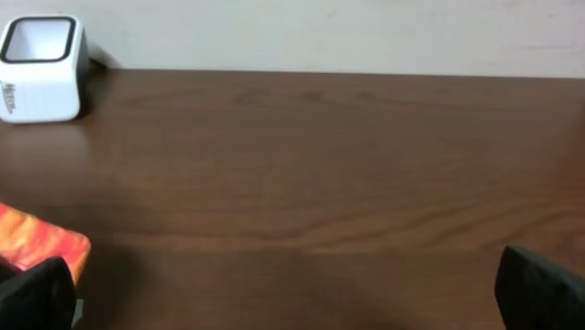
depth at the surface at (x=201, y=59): 58.7 cm.
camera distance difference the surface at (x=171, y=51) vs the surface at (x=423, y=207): 19.7 cm.
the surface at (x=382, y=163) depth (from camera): 43.2 cm.
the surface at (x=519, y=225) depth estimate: 36.9 cm.
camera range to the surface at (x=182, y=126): 46.5 cm.
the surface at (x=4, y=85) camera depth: 42.0 cm.
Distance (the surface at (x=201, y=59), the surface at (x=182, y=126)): 16.3 cm.
